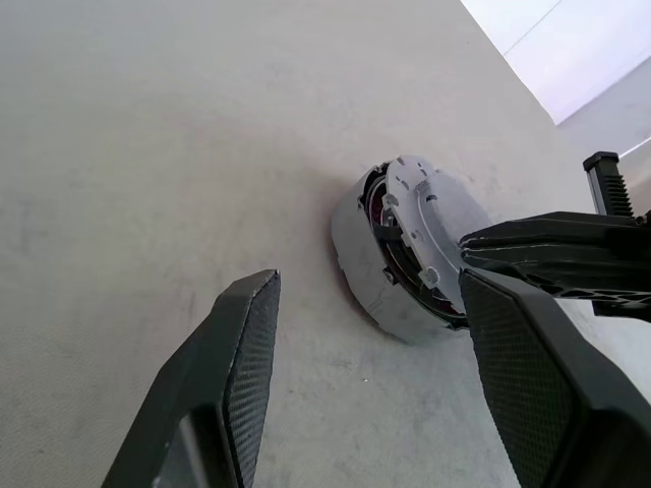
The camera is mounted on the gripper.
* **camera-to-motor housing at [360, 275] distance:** 17.3cm
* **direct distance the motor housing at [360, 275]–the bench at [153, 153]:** 9.9cm
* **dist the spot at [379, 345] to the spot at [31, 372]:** 12.6cm
